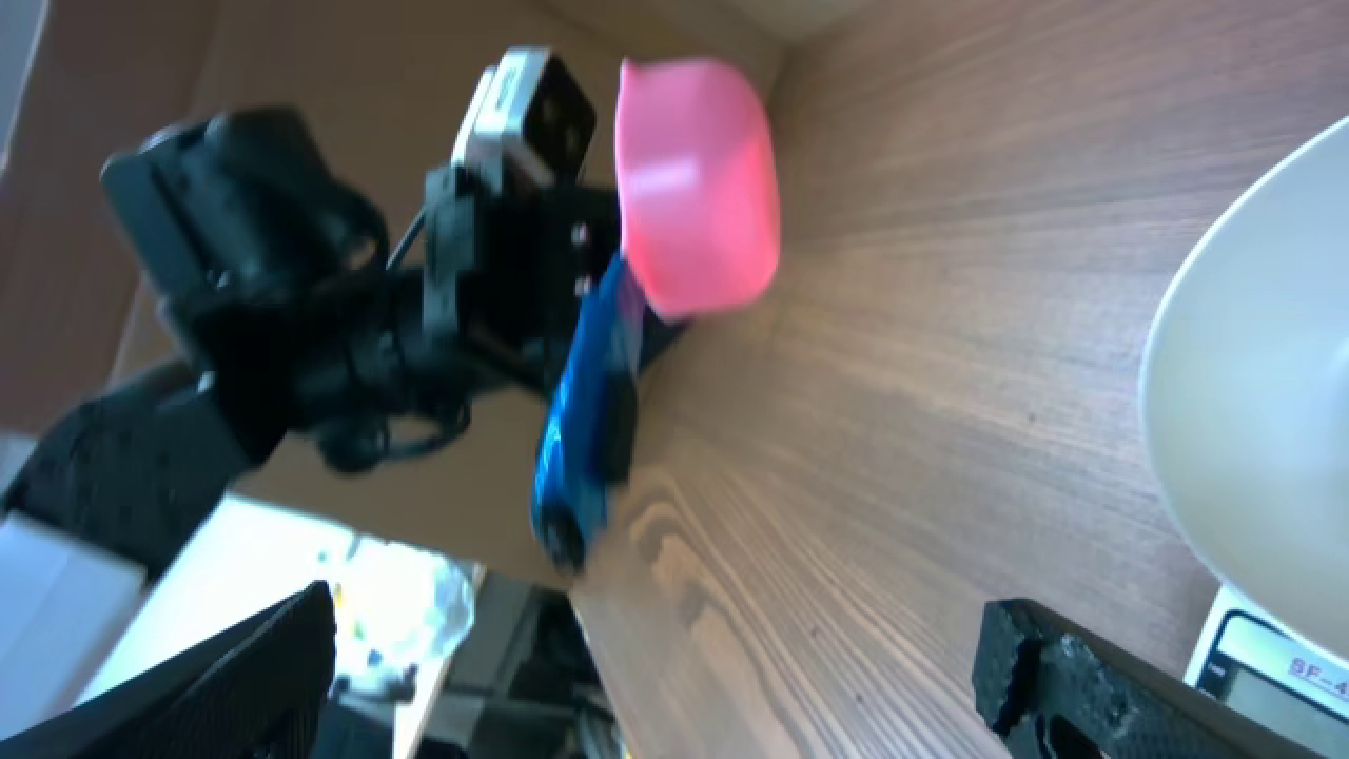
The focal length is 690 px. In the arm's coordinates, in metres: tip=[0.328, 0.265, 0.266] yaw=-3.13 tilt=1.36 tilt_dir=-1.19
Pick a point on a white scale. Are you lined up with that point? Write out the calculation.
White scale: pixel (1253, 667)
Spot straight below the gripper: right of the picture
Error right in the picture ≈ -0.027 m
Error up in the picture ≈ 0.047 m
Picture right, in the arm's axes = (cos(yaw), sin(yaw)) = (cos(-3.13), sin(-3.13)) = (-1.000, -0.012)
Picture up, in the arm's axes = (-sin(yaw), cos(yaw)) = (0.012, -1.000)
Move = error right · picture right + error up · picture up = -0.027 · (-1.000, -0.012) + 0.047 · (0.012, -1.000) = (0.028, -0.047) m
New position = tip + move = (0.328, 0.265) + (0.028, -0.047) = (0.356, 0.218) m
Distance to move = √(0.028² + (-0.047)²) = 0.055 m
Lined up (within 0.02 m)? 0.055 ≥ 0.02, so no
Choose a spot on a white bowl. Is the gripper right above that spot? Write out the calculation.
White bowl: pixel (1244, 391)
Spot straight below the gripper: right of the picture
Error right in the picture ≈ 0.030 m (as if seen from straight overhead; perspective puts the point's pixel left of the landing spot)
Error up in the picture ≈ 0.112 m
Picture right, in the arm's axes = (cos(yaw), sin(yaw)) = (cos(-3.13), sin(-3.13)) = (-1.000, -0.012)
Picture up, in the arm's axes = (-sin(yaw), cos(yaw)) = (0.012, -1.000)
Move = error right · picture right + error up · picture up = 0.030 · (-1.000, -0.012) + 0.112 · (0.012, -1.000) = (-0.029, -0.112) m
New position = tip + move = (0.328, 0.265) + (-0.029, -0.112) = (0.299, 0.153) m
Distance to move = √((-0.029)² + (-0.112)²) = 0.116 m
Lined up (within 0.02 m)? 0.116 ≥ 0.02, so no
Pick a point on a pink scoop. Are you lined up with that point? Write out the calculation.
Pink scoop: pixel (690, 140)
Spot straight below the gripper: right of the picture
Error right in the picture ≈ 0.006 m (as if seen from straight overhead; perspective puts the point's pixel left of the landing spot)
Error up in the picture ≈ 0.123 m
Picture right, in the arm's axes = (cos(yaw), sin(yaw)) = (cos(-3.13), sin(-3.13)) = (-1.000, -0.012)
Picture up, in the arm's axes = (-sin(yaw), cos(yaw)) = (0.012, -1.000)
Move = error right · picture right + error up · picture up = 0.006 · (-1.000, -0.012) + 0.123 · (0.012, -1.000) = (-0.005, -0.123) m
New position = tip + move = (0.328, 0.265) + (-0.005, -0.123) = (0.323, 0.142) m
Distance to move = √((-0.005)² + (-0.123)²) = 0.123 m
Lined up (within 0.02 m)? 0.123 ≥ 0.02, so no
